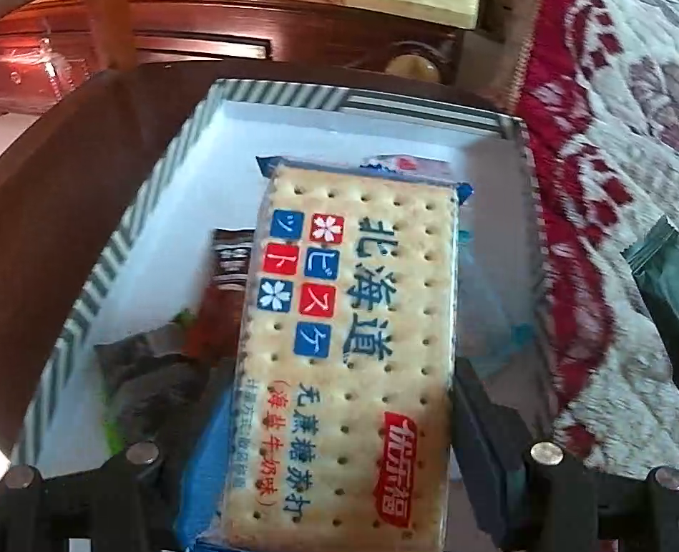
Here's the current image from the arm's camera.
Tell me the distance from the camera to the surface at column 570, row 347. Answer in a sentence.
That's 23.3 cm.
Along the viewing direction, how far away is the surface at column 237, row 545? Tell me briefly.
About 8.9 cm from the camera.
Estimate how far from the lens the surface at column 391, row 86 is. Answer in a sentence.
It's 35.2 cm away.
